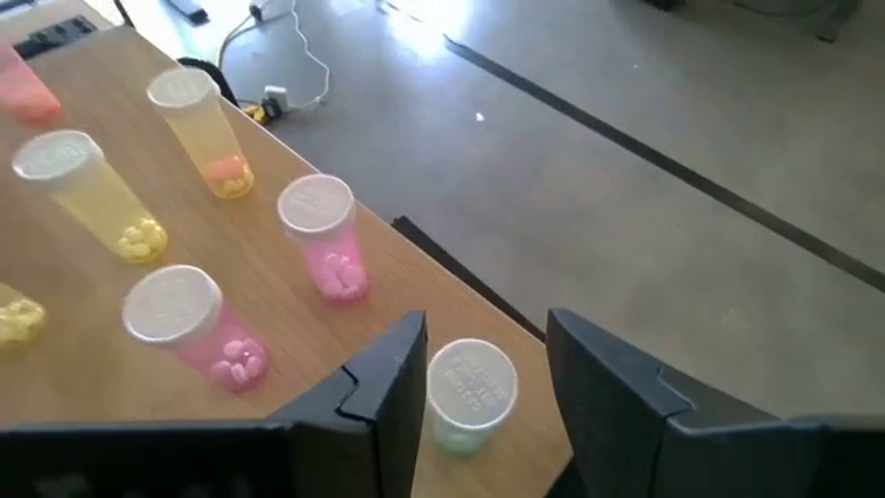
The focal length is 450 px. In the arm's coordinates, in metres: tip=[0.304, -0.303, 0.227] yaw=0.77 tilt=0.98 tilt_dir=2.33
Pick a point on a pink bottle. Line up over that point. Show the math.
Pink bottle: pixel (180, 317)
Where the gripper would land: (479, 389)
Error right in the image: about -0.092 m
Error up in the image: about 0.013 m
Image right, in the arm's axes = (cos(yaw), sin(yaw)) = (cos(0.77), sin(0.77)) = (0.718, 0.696)
Image up, in the arm's axes = (-sin(yaw), cos(yaw)) = (-0.696, 0.718)
Move = error right * image right + error up * image up = -0.092 * (0.718, 0.696) + 0.013 * (-0.696, 0.718) = (-0.075, -0.055) m
Goal = tip + move = (0.304, -0.303) + (-0.075, -0.055) = (0.229, -0.358) m
Length of the move = sqrt((-0.075)^2 + (-0.055)^2) = 0.093 m
Lined up already (within 0.02 m)? 0.093 >= 0.02, so no
